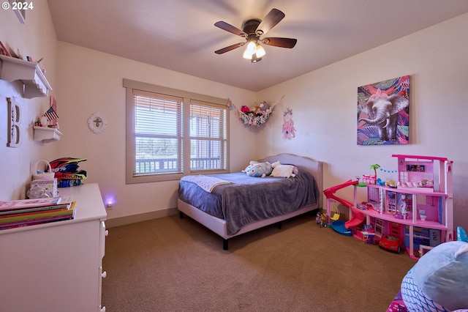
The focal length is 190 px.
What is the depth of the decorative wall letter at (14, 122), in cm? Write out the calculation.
Edges: (13, 97), (13, 147)
Actual size ≈ 30.1 cm
Apparent size = 147 − 97 = 50 px
Distance from the camera = focal length × actual size / apparent size = 190 × 30.1 / 50 = 114.4 cm
